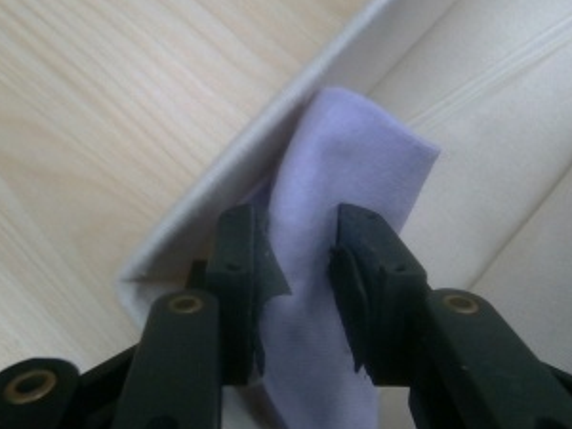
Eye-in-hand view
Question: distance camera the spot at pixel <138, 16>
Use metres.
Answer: Depth: 0.205 metres.

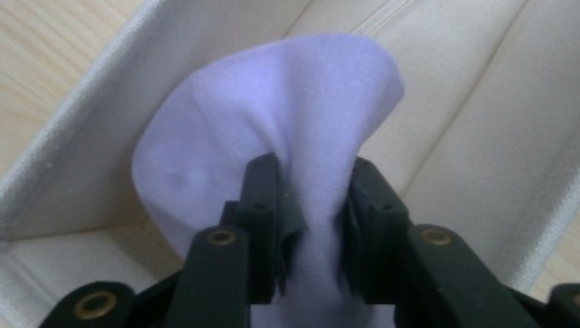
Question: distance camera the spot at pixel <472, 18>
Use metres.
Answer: Depth: 0.190 metres.

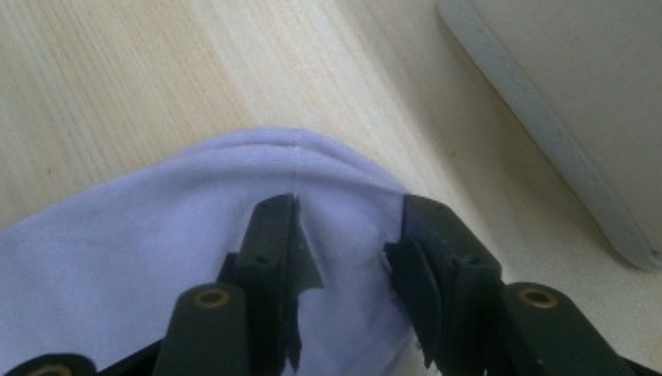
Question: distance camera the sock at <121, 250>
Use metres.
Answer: Depth: 0.110 metres.

